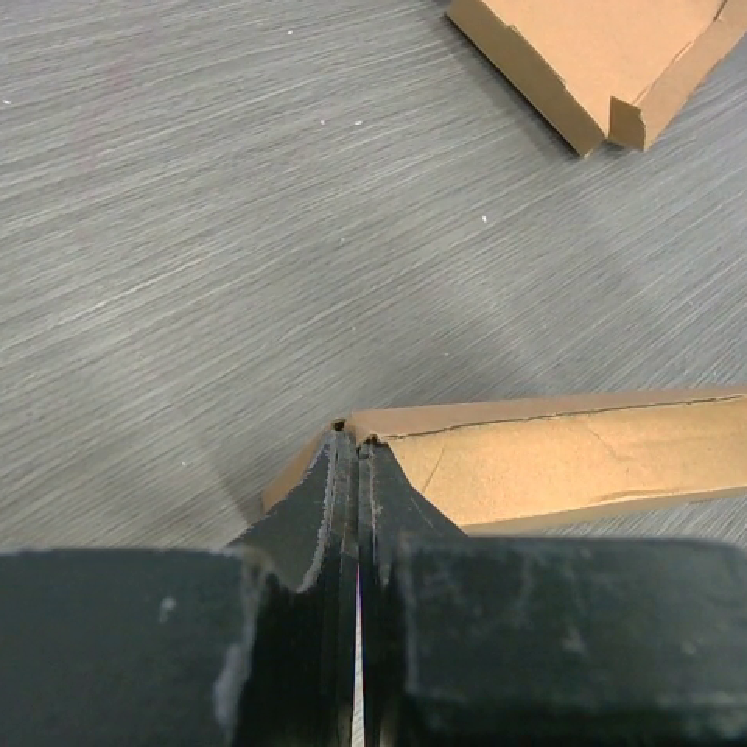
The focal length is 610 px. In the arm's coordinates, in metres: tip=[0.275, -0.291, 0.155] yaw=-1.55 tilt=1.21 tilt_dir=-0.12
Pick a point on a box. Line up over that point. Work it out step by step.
Box: at (515, 466)
Going straight down, the gripper lands at: (252, 506)
Offset right in the image ≈ 0.049 m
Offset up in the image ≈ -0.001 m
Image right, in the arm's axes = (cos(yaw), sin(yaw)) = (cos(-1.55), sin(-1.55)) = (0.021, -1.000)
Image up, in the arm's axes = (-sin(yaw), cos(yaw)) = (1.000, 0.021)
Move = offset right × image right + offset up × image up = 0.049 × (0.021, -1.000) + (-0.001) × (1.000, 0.021) = (0.000, -0.049) m
New position = tip + move = (0.275, -0.291) + (0.000, -0.049) = (0.275, -0.340) m
Length of the move = √(0.000² + (-0.049)²) = 0.049 m
Already lined up (within 0.02 m)? 0.049 ≥ 0.02, so no
